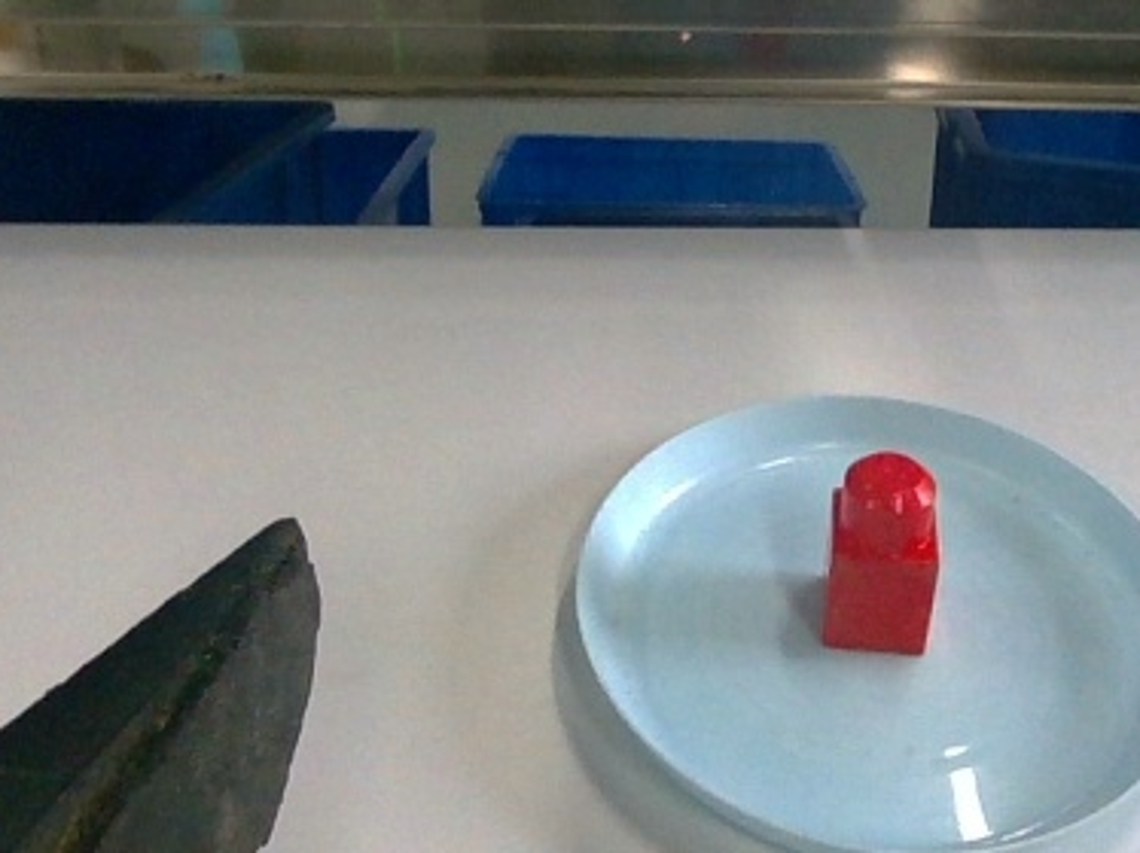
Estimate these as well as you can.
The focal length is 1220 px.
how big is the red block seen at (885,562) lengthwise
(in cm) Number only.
6.0
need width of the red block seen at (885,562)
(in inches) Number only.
1.2
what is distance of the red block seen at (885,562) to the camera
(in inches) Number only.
13.6
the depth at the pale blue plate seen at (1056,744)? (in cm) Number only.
33.5
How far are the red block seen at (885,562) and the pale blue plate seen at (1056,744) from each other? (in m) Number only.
0.067
